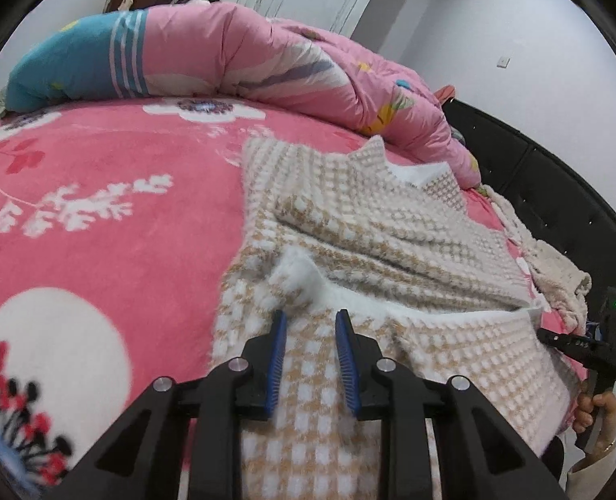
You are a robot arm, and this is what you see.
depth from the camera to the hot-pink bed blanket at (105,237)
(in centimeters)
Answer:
11.9 cm
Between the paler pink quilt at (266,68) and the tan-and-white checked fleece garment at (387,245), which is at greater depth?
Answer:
The paler pink quilt
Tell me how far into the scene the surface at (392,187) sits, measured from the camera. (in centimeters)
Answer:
26.0 cm
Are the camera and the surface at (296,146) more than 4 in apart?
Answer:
Yes
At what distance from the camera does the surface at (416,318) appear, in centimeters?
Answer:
14.7 cm
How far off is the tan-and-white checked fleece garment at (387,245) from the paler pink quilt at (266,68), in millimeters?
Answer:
538 mm
